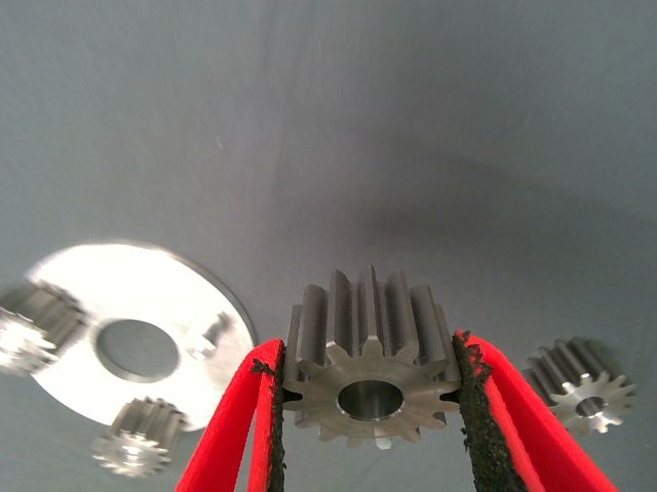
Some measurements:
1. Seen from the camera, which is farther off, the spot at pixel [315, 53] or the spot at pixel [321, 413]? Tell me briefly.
The spot at pixel [315, 53] lies farther out.
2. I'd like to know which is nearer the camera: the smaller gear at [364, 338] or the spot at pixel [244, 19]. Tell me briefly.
The smaller gear at [364, 338] is closer.
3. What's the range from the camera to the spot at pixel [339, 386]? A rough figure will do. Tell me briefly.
The spot at pixel [339, 386] sits about 9 cm away.
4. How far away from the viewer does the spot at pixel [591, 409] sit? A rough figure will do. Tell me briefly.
Close to 24 cm.
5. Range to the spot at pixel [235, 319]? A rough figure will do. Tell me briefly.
22 cm from the camera.
